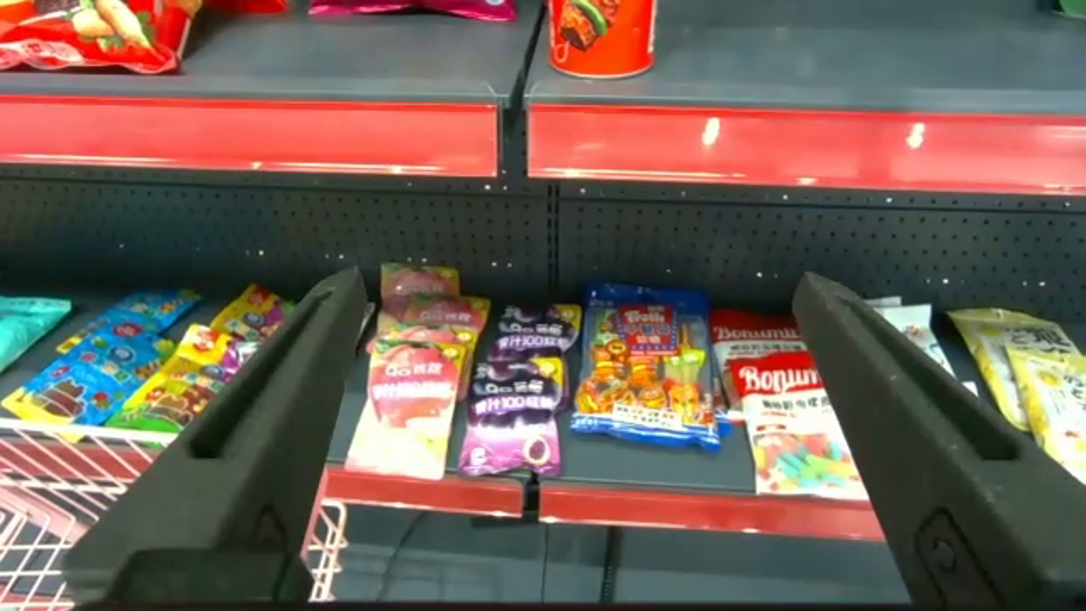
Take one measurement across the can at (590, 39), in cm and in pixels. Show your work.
Actual size ≈ 6.1 cm
Edges: (550, 39), (652, 39)
Size in pixels = 652 - 550 = 102 px
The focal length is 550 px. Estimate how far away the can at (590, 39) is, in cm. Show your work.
Distance from the camera = focal length × actual size / size in pixels = 550 × 6.1 / 102 = 32.9 cm
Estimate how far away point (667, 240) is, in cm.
70.7
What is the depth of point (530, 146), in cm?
30.9
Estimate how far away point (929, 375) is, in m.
0.09
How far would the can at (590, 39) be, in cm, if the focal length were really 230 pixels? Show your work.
Distance from the camera = focal length × actual size / size in pixels = 230 × 6.1 / 102 = 13.8 cm
